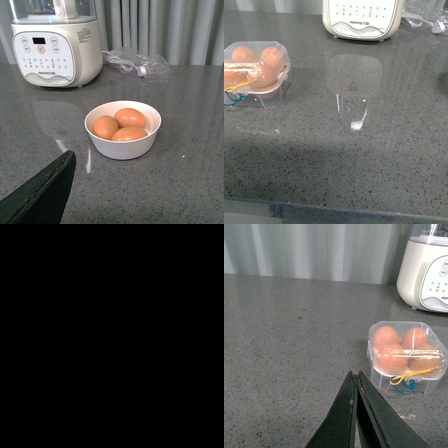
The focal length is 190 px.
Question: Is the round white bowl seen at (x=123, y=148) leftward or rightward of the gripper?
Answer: left

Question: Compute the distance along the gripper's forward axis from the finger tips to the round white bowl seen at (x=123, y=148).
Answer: 4.8 inches

